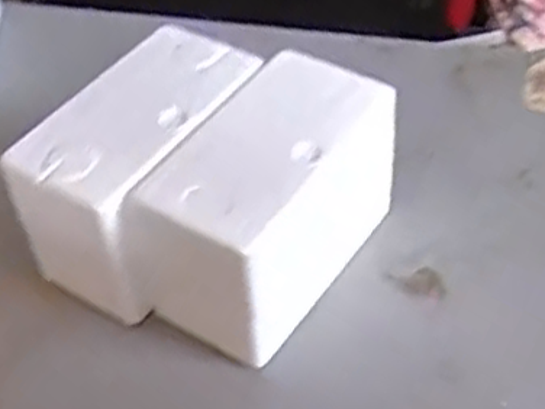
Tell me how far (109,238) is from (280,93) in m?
0.19

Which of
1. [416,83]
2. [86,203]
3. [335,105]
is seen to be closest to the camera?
[86,203]

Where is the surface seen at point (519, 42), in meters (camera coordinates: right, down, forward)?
(0.448, -0.293, 1.641)

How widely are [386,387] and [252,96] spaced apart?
26.5 cm

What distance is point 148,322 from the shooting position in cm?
80.2

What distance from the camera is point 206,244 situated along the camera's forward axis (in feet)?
2.29

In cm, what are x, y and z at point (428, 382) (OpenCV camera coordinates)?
(12.8, 14.6, 74.7)

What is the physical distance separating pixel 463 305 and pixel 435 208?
0.11m

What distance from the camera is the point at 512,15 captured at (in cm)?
165.9

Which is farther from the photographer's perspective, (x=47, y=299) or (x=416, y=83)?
(x=416, y=83)

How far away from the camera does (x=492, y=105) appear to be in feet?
3.36

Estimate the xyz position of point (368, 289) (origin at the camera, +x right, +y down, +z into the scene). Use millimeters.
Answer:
(84, 74, 793)

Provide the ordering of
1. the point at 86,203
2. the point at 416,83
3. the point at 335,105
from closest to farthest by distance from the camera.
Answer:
the point at 86,203
the point at 335,105
the point at 416,83

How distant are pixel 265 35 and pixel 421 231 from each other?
378 millimetres

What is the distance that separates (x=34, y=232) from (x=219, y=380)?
8.29 inches

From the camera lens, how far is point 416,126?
1031 mm

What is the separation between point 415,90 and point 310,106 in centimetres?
27.9

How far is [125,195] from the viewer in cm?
70.8

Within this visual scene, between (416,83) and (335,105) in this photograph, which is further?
(416,83)

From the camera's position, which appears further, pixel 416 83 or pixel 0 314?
pixel 416 83

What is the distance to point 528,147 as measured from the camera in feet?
3.32

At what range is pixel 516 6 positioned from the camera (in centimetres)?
163.7

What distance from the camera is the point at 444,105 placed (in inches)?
40.51
